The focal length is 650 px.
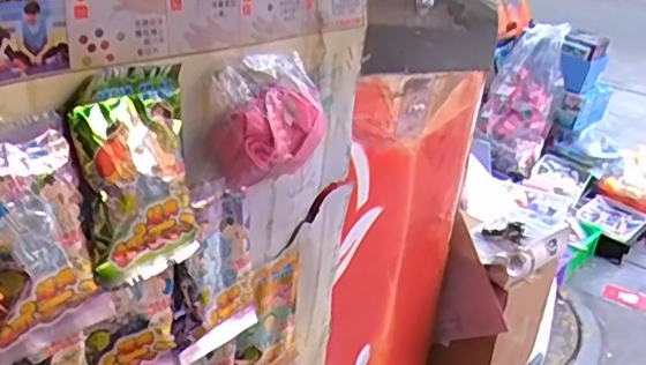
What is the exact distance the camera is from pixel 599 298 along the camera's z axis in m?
1.729

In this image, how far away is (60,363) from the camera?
34.3cm

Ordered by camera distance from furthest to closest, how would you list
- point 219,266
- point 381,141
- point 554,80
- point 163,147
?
point 554,80
point 381,141
point 219,266
point 163,147

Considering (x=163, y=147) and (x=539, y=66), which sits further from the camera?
(x=539, y=66)

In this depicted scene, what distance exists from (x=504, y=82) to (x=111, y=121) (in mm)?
1983

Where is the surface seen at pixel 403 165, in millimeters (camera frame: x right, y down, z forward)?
(75, -16, 609)

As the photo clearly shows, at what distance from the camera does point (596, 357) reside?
149.3cm

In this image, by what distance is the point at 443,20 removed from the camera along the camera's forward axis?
57.9 cm

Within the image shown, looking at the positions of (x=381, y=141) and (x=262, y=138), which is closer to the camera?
(x=262, y=138)

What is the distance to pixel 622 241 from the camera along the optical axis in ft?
6.591

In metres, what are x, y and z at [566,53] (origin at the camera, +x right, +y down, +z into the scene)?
(0.812, -0.428, 2.176)

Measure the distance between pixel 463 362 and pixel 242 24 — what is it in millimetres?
599

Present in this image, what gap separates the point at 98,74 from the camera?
324 millimetres

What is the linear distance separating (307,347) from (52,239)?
11.99 inches

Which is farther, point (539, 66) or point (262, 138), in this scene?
point (539, 66)

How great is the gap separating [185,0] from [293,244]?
0.211 metres

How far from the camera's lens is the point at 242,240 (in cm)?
42.9

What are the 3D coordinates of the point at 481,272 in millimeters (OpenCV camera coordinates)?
(189, 106, 777)

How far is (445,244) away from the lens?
0.782 meters

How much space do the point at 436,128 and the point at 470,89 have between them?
0.065 m

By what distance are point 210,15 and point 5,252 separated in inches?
6.54

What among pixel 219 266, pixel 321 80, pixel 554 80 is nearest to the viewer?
pixel 219 266

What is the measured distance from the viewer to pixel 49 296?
310 mm
